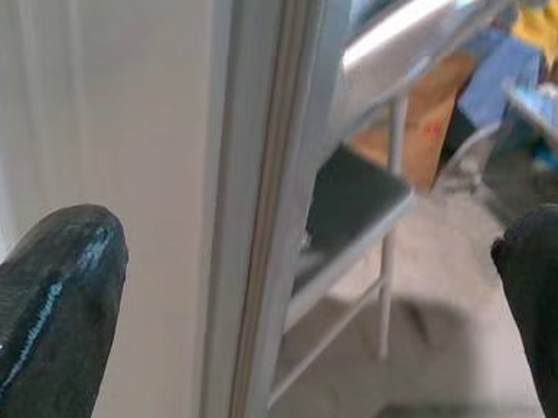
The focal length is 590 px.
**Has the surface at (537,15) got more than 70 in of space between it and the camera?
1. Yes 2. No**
2.

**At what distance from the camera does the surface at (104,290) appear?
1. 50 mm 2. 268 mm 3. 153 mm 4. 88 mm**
4.

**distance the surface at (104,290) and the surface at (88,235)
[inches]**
0.3 in.

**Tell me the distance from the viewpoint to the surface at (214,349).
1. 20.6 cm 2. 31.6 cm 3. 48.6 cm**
2.

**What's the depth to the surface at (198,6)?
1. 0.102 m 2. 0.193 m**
2.

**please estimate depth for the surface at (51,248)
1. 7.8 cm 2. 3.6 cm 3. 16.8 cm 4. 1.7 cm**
1.

